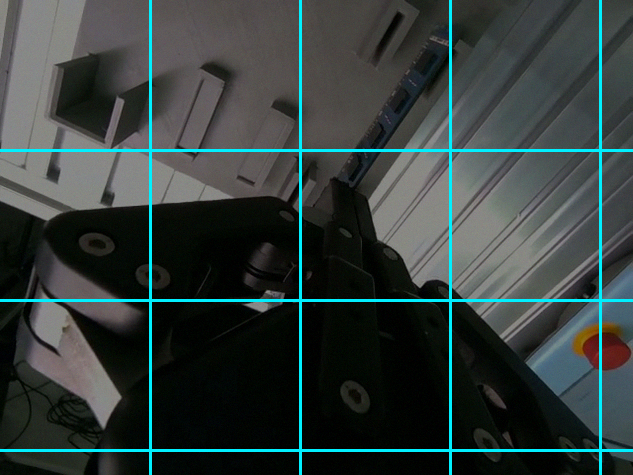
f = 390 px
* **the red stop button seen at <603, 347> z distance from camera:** 290 mm
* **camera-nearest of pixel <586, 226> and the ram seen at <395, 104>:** the ram seen at <395, 104>
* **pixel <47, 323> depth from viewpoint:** 76 mm
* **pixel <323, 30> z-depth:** 224 mm
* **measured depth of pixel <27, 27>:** 229 mm
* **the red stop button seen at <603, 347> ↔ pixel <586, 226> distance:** 92 mm
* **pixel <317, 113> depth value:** 248 mm
